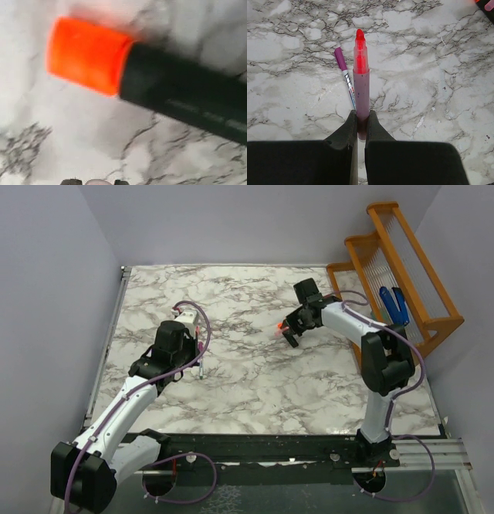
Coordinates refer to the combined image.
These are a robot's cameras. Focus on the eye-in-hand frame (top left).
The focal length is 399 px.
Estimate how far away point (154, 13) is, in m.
0.153
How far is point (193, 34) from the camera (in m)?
0.150
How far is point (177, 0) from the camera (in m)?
0.145
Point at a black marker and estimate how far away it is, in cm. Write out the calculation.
Location: (212, 100)
Opposite edges: (168, 116), (189, 59)
Apparent span = sqrt((189 - 168)^2 + (116 - 59)^2) = 61 px
Physical span: about 2.4 cm
Distance = focal length * physical span / apparent span = 399 * 2.4 / 61 = 15.7 cm
